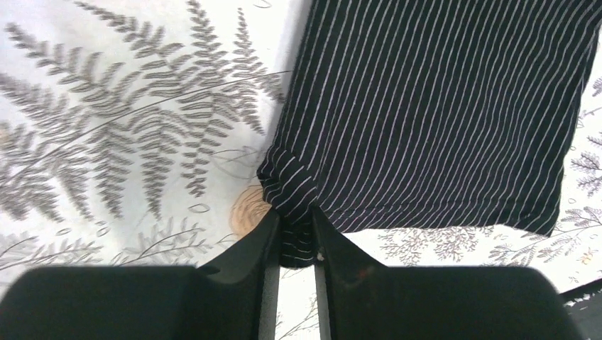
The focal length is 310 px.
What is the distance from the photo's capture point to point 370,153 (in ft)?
0.55

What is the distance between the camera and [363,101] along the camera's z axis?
0.16 metres

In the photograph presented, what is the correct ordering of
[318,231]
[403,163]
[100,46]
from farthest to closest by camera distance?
1. [403,163]
2. [100,46]
3. [318,231]

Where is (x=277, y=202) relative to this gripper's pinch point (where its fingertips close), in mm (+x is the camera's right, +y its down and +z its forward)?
(-10, -4, 4)

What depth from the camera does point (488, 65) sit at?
173 mm

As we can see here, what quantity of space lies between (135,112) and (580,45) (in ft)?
0.83

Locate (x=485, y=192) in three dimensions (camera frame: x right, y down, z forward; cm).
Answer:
(11.4, 1.2, 18.8)

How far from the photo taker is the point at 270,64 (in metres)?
0.15

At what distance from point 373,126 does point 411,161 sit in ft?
0.10

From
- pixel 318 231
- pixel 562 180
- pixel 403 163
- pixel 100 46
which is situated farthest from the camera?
pixel 562 180

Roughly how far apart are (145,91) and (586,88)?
26.5 centimetres

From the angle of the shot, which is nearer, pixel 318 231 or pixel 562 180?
pixel 318 231

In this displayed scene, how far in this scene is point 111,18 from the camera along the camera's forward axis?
13.5cm

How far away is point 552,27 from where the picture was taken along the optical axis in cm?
17.7

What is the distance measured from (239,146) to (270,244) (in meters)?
0.06

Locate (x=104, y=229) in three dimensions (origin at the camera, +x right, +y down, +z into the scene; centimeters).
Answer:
(-9.7, 2.7, 14.7)

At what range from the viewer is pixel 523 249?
0.21 m

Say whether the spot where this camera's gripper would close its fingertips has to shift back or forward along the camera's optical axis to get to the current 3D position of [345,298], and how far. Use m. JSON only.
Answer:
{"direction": "back", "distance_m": 0.089}

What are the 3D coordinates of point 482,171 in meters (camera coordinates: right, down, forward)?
(0.110, -0.001, 0.185)

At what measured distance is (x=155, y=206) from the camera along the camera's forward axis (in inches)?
5.92

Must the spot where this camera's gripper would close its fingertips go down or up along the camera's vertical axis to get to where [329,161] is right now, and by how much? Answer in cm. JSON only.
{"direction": "up", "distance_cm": 2.5}

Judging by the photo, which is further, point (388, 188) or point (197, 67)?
point (388, 188)

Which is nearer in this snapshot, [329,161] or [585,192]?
[329,161]

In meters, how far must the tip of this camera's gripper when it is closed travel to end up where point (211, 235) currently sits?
0.05

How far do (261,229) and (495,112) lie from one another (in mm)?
156

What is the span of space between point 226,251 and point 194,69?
9.6 centimetres

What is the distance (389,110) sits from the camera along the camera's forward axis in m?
0.17
